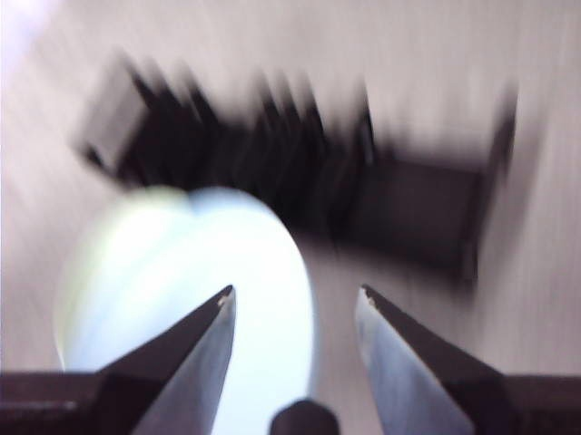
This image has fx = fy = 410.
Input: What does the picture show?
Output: A blurry view past two gripper fingers shows a pale, rounded plate-like object beside a black slotted rack on a greyish-brown surface.
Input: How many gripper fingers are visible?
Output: There are two gripper fingers visible.
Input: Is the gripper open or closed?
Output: It is open.
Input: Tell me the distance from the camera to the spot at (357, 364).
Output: 13.0 in
